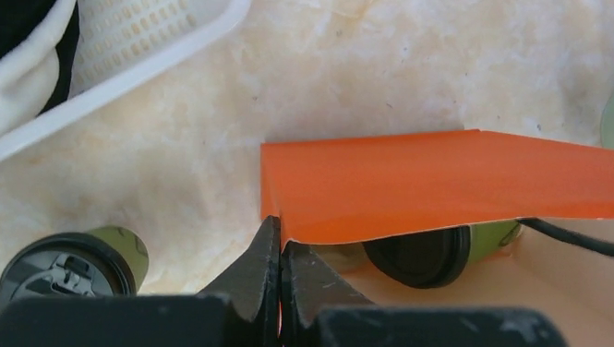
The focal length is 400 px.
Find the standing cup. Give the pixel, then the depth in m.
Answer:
(73, 268), 0.248 m

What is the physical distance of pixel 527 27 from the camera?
40.7 centimetres

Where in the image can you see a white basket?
(161, 46)

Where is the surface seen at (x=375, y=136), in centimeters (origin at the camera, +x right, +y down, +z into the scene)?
(6.6, -3.6, 39.4)

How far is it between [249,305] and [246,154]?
31.2cm

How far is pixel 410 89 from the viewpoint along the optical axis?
0.39 meters

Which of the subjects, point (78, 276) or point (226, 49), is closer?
point (78, 276)

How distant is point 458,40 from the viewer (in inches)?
15.66

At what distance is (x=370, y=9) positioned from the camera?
0.38 meters

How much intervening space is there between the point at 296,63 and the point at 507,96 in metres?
0.21

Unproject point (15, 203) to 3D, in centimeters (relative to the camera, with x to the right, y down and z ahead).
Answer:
(-27.0, 2.8, 35.0)

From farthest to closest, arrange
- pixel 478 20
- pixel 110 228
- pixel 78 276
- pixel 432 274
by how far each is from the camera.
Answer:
pixel 478 20 → pixel 110 228 → pixel 432 274 → pixel 78 276

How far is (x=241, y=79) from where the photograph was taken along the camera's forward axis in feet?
1.22

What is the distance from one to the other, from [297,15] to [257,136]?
120 mm

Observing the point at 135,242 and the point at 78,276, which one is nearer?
the point at 78,276

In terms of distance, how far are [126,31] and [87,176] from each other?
0.451ft

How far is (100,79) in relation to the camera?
1.141 ft

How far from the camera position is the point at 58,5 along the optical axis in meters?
0.27

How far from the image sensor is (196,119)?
368mm
